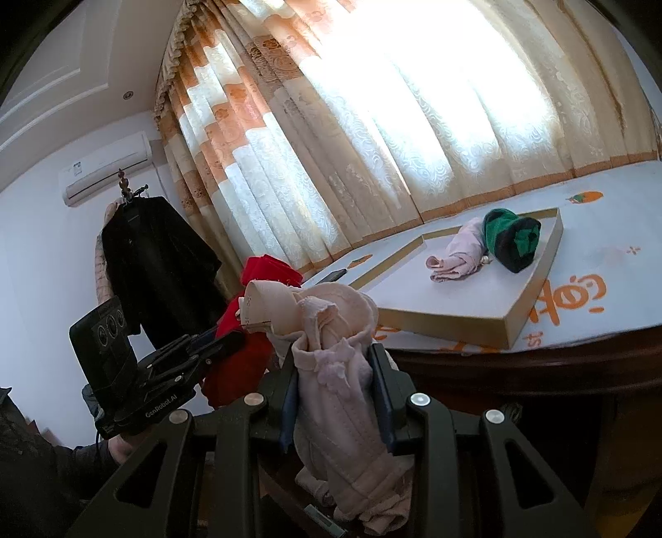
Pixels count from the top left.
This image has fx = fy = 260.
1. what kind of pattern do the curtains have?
they have pale floral-looking designs, with orange and cream blocks on the left part.
2. Estimate depth: the red cloth @ (243, 369). Give it in cm.
approx. 19.9 centimetres
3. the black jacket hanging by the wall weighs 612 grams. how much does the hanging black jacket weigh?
612 grams
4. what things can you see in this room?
there's a table with a shallow box on it, some bundled cloths, curtains, hanging clothes, an air conditioner and part of another gripper.
5. At what distance from the camera does the point at (417, 264) appear (cm)?
approx. 42.6 centimetres
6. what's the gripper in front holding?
a bunched-up pale pink cloth
7. What is the distance between the camera and the shallow cardboard tray @ (517, 314) (cm)?
approx. 15.5 centimetres
8. how far apart the point at (121, 324) and the rolled pink garment @ (459, 252)
Give it in cm.
approx. 38.8 centimetres
